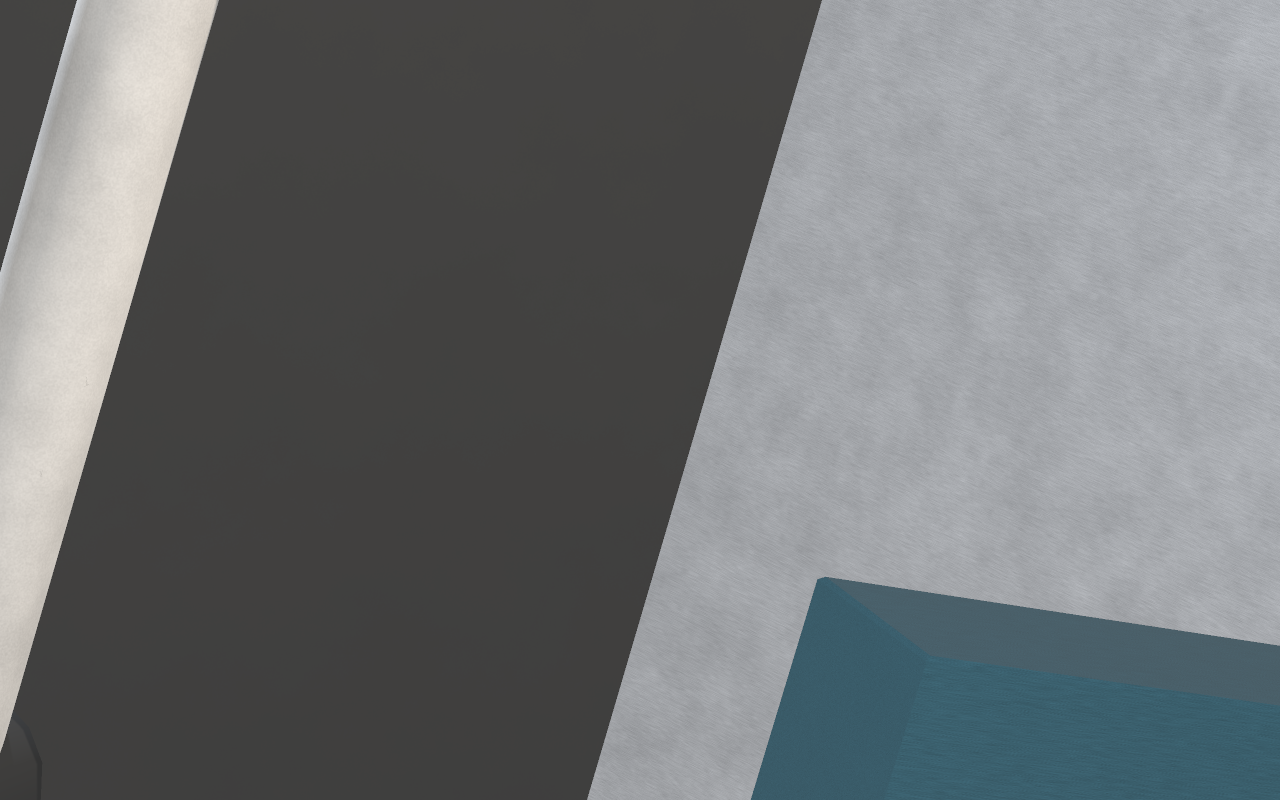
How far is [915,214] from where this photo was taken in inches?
155.86

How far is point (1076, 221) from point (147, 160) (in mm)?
2656

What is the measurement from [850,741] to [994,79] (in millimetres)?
991

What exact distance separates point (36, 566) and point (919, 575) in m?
2.712

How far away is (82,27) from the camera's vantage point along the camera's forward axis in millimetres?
1243

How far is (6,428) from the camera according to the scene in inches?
49.75

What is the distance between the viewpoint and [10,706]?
1298 millimetres

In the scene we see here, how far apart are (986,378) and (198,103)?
7.595ft

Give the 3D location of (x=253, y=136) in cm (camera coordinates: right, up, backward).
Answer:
(-15.4, 10.5, -166.3)

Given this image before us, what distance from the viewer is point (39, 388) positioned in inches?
49.62

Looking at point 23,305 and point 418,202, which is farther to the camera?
point 418,202

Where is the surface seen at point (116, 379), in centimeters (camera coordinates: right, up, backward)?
(-20.9, 0.8, -167.0)

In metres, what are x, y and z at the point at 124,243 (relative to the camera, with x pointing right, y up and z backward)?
(-0.155, 0.047, -1.256)

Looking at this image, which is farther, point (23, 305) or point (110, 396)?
point (110, 396)

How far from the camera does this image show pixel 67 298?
125.4 centimetres

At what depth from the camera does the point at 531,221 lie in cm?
172.7

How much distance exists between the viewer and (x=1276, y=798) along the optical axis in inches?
126.22

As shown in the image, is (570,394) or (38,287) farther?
(570,394)

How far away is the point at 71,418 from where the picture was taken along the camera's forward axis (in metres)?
1.268

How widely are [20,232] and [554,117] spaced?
0.486 m

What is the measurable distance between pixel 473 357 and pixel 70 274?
0.494 meters
